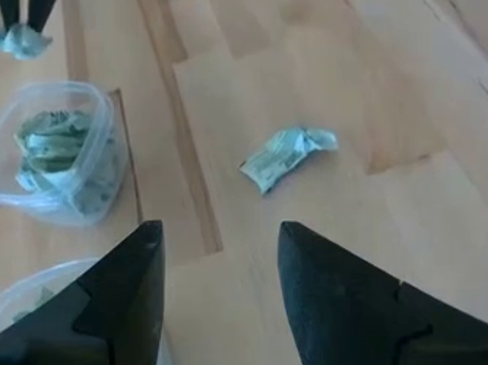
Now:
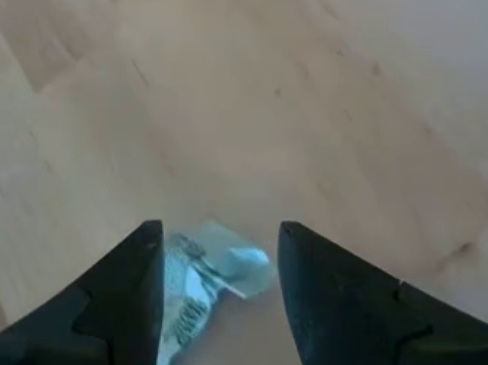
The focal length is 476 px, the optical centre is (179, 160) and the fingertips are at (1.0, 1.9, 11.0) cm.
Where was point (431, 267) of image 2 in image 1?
[406, 161]
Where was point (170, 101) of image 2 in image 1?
[305, 75]
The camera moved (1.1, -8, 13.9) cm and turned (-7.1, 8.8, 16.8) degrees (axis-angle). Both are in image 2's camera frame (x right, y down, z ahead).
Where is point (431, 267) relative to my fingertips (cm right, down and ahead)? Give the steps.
In image 1: (406, 161)
Lens distortion: small
Corrected for the turn = (406, 161) rotated by (7.1, -8.8, -16.8) degrees = (308, 51)
Parallax in y = 51 − 267 = -216 px
Pixels from centre = 51 − 160 = -109 px
Depth = (focal length × move down − pixels from centre × move ahead) ÷ parallax = (476 × (-8) − (-109) × 13.9) ÷ (-216) = (-3808 − (-1515.1)) ÷ (-216) = -2292.9 ÷ (-216) = 10.6 cm
Right of the camera = (x − centre x) × depth ÷ focal length = (431 − 179) × 10.6 ÷ 476 = 5.6 cm
Down from the camera = (y − centre y) × depth ÷ focal length = (267 − 160) × 10.6 ÷ 476 = 2.4 cm
From the fingertips = (right, down, depth) − fingertips = (5.6, 2.4, 10.6) − (1.0, 1.9, 11.0) = (4.6, 0.5, -0.4) cm
If I closed now, would that point be between the fingertips? maybe
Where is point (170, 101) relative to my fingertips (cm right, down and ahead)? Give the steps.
In image 1: (305, 75)
Lens distortion: small
Corrected for the turn = (305, 75) rotated by (7.1, -8.8, -16.8) degrees = (195, -7)
Parallax in y = -7 − 101 = -108 px
Pixels from centre = -7 − 160 = -167 px
Depth = (focal length × move down − pixels from centre × move ahead) ÷ parallax = (476 × (-8) − (-167) × 13.9) ÷ (-108) = (-3808 − (-2321.3)) ÷ (-108) = -1486.7 ÷ (-108) = 13.8 cm
Right of the camera = (x − centre x) × depth ÷ focal length = (170 − 179) × 13.8 ÷ 476 = -0.3 cm
Down from the camera = (y − centre y) × depth ÷ focal length = (101 − 160) × 13.8 ÷ 476 = -1.7 cm
From the fingertips = (right, down, depth) − fingertips = (-0.3, -1.7, 13.8) − (1.0, 1.9, 11.0) = (-1.3, -3.6, 2.8) cm
If I closed now, would that point be between the fingertips? no
